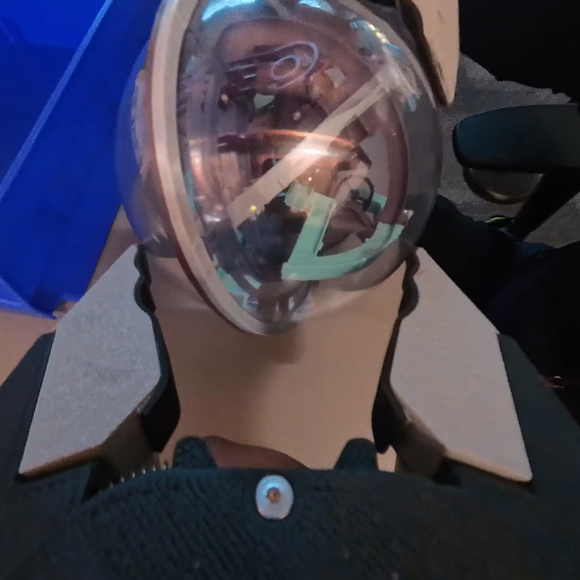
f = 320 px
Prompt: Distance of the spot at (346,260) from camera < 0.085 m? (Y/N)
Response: N.

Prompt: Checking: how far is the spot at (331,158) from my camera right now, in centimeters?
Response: 9.7 cm.

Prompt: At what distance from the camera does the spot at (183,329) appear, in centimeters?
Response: 22.8 cm.

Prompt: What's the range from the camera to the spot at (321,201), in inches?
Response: 3.9 in.

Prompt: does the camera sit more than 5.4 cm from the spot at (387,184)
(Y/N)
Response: Y.

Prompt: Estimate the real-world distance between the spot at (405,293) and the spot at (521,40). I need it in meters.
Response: 0.302 m.

